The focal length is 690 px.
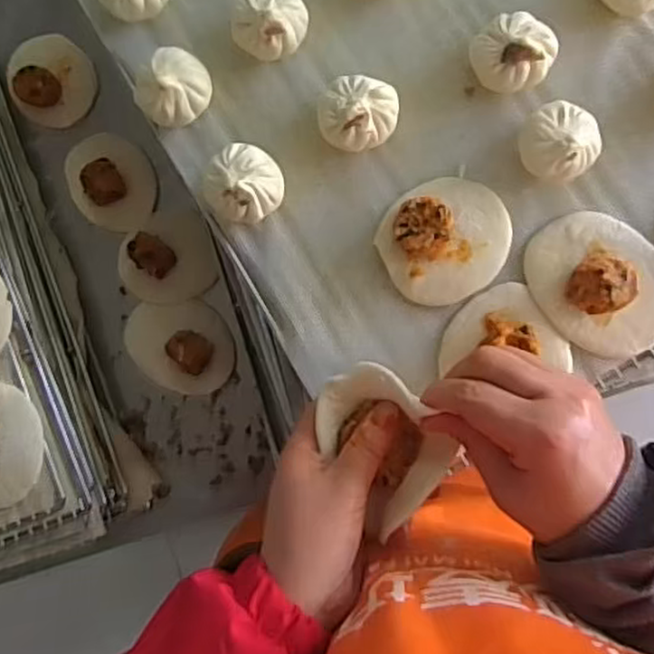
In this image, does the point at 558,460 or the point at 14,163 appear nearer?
the point at 558,460

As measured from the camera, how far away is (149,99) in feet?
1.61

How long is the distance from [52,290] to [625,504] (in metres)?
0.52

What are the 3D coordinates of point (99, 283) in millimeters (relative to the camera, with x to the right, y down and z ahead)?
(-232, -46, 682)

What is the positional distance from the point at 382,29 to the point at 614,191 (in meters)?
0.21

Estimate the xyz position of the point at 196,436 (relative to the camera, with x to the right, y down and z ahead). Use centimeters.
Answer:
(-12.9, 10.3, 67.2)

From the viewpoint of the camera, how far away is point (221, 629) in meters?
0.34

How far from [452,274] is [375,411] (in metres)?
0.15

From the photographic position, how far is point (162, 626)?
367 millimetres

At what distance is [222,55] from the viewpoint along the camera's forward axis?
52.3 cm

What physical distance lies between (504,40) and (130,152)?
0.38m

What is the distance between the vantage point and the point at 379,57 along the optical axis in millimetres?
517

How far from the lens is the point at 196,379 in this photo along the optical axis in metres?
0.67

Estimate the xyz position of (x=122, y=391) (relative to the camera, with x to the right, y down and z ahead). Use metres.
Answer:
(-0.203, 0.060, 0.672)

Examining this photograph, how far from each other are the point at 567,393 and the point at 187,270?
41.1cm

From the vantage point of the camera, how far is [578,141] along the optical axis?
0.47 meters

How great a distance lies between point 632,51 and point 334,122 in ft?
0.74

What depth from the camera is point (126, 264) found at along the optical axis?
2.155ft

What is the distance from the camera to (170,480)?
2.204ft
